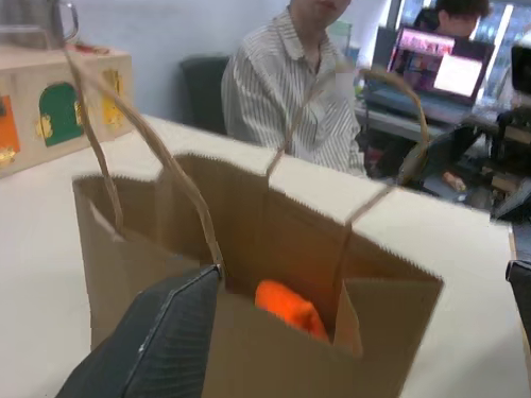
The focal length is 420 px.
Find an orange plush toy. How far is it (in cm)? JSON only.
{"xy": [274, 296], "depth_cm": 30.9}
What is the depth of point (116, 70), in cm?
73.2
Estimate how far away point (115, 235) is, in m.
0.20
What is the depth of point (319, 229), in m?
0.29
